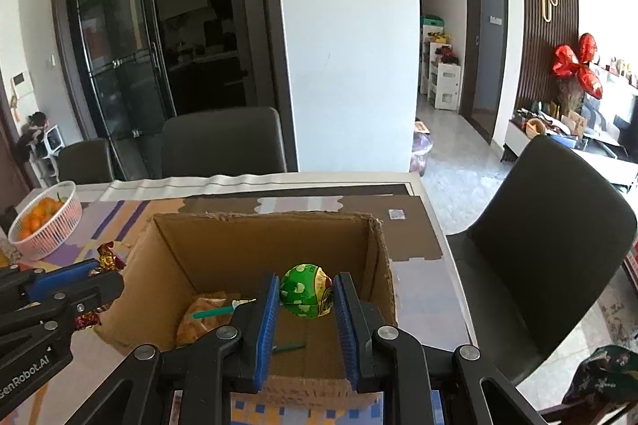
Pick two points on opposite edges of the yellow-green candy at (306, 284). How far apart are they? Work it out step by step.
Real size: about 2.5 cm
Edge pixels: (306, 263), (306, 317)
Size in pixels = 317 - 263 = 54 px
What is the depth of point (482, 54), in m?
2.405
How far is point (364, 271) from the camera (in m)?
0.289
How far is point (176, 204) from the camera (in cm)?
55.1
